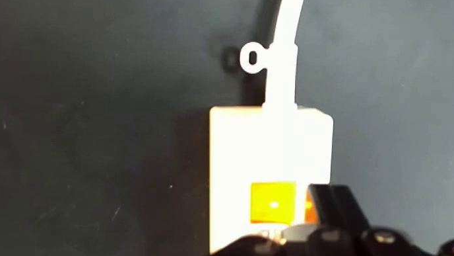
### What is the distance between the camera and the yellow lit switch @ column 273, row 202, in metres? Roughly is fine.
0.21 metres.

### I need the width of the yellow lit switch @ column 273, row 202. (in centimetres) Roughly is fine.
2 centimetres.

